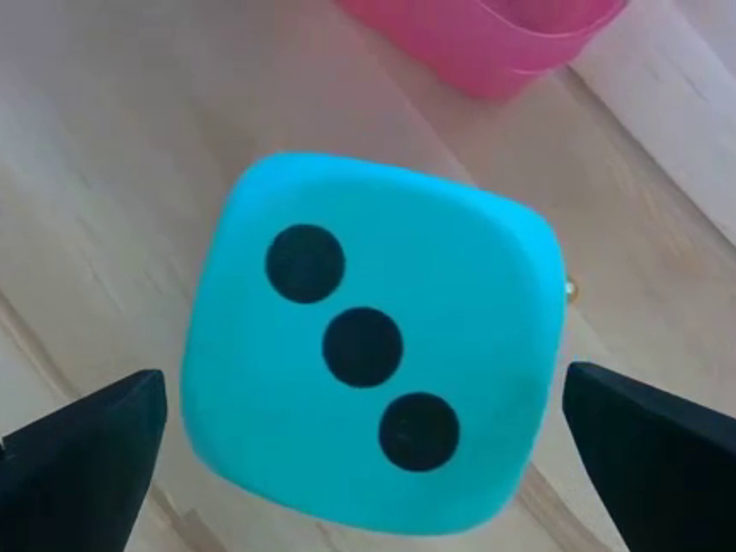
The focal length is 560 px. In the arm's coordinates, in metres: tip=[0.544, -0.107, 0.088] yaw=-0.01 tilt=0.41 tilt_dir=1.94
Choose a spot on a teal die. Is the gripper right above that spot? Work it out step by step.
Teal die: pixel (372, 346)
Going straight down, the gripper lands at: (380, 389)
Error right in the image ≈ -0.002 m
Error up in the image ≈ 0.009 m
Image right, in the arm's axes = (cos(yaw), sin(yaw)) = (cos(-0.01), sin(-0.01)) = (1.000, -0.010)
Image up, in the arm's axes = (-sin(yaw), cos(yaw)) = (0.010, 1.000)
Move = error right × image right + error up × image up = -0.002 × (1.000, -0.010) + 0.009 × (0.010, 1.000) = (-0.002, 0.009) m
Target = tip + move = (0.544, -0.107) + (-0.002, 0.009) = (0.542, -0.098) m
Distance to move = √((-0.002)² + 0.009²) = 0.009 m
Lined up (within 0.02 m)? 0.009 < 0.02, so yes
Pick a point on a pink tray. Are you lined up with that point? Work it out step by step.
Pink tray: pixel (489, 43)
Going straight down, the gripper lands at: (380, 389)
Error right in the image ≈ 0.026 m
Error up in the image ≈ 0.085 m
Image right, in the arm's axes = (cos(yaw), sin(yaw)) = (cos(-0.01), sin(-0.01)) = (1.000, -0.010)
Image up, in the arm's axes = (-sin(yaw), cos(yaw)) = (0.010, 1.000)
Move = error right × image right + error up × image up = 0.026 × (1.000, -0.010) + 0.085 × (0.010, 1.000) = (0.027, 0.085) m
Target = tip + move = (0.544, -0.107) + (0.027, 0.085) = (0.571, -0.022) m
Distance to move = √(0.027² + 0.085²) = 0.089 m
Lined up (within 0.02 m)? 0.089 ≥ 0.02, so no
